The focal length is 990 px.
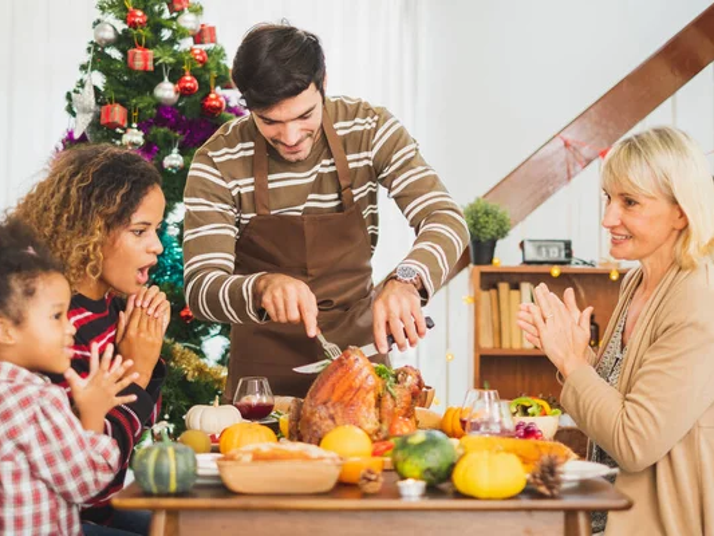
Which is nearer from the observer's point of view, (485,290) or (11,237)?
(11,237)

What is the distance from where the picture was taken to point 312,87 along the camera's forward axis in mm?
2327

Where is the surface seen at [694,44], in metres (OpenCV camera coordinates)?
(1.65, -1.09, 4.85)

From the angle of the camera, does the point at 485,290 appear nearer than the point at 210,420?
No

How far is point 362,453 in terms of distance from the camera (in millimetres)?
1515

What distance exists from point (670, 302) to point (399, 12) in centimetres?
413

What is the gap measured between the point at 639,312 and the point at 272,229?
94 cm

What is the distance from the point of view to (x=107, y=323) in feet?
6.97

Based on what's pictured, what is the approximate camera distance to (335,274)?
2624 millimetres

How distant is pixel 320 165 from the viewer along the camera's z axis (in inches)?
102

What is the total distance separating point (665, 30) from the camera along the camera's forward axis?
596 centimetres

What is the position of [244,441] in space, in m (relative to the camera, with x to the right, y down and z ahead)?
(-0.19, 0.29, 1.62)

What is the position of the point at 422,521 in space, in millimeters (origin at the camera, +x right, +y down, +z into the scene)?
(91, 351, 1365)

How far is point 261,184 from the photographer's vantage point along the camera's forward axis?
2.56 m

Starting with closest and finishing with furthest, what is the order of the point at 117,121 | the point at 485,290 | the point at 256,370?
the point at 256,370 → the point at 117,121 → the point at 485,290

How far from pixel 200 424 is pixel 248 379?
0.18 meters

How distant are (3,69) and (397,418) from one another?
4.54 meters

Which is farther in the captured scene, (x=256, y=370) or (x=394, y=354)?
(x=394, y=354)

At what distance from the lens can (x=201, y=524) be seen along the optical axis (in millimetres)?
1374

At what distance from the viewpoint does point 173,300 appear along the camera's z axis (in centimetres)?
410

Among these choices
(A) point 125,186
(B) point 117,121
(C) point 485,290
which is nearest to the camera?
(A) point 125,186

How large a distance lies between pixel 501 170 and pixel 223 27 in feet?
6.02

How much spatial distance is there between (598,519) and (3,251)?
1.31 meters
